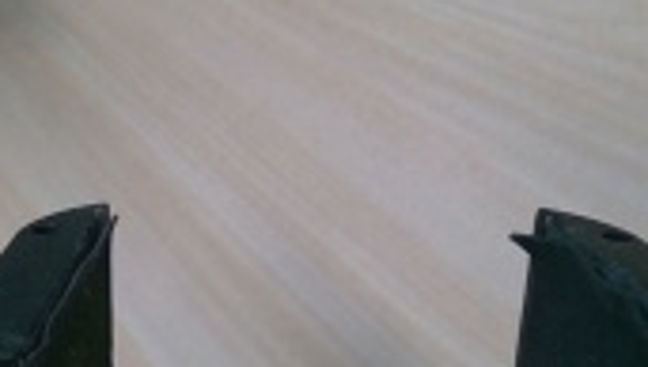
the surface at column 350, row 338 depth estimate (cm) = 16
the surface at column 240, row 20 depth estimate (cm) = 23
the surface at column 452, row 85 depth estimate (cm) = 19
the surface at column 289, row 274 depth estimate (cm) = 18
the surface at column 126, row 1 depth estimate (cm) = 25
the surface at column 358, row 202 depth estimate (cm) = 18
